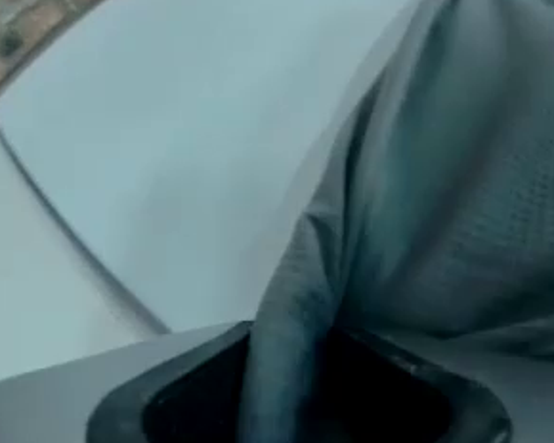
- farther from viewpoint pixel (67, 249) vs pixel (318, 29): pixel (318, 29)
- pixel (318, 117) depth from viewpoint: 6.8 inches
- closer: pixel (90, 317) or pixel (279, 77): pixel (90, 317)
- sensor-to-pixel (207, 42) distance: 8.3 inches
- pixel (77, 149) observed depth: 7.4 inches
- pixel (77, 149) to pixel (279, 77) dist: 6.3 inches
- distance between pixel (207, 42) and pixel (318, 29): 3.7 inches
